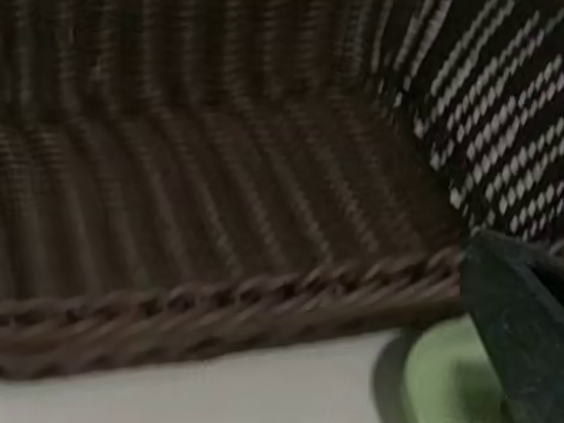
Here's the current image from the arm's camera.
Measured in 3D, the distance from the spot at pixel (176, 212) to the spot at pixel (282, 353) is 7.8 centimeters.
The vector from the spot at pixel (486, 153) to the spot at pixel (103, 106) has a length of 17.3 centimeters.
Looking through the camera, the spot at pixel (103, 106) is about 43.9 centimeters away.
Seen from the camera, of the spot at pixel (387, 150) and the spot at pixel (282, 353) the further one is the spot at pixel (387, 150).
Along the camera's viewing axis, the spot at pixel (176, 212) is 41.6 centimeters out.
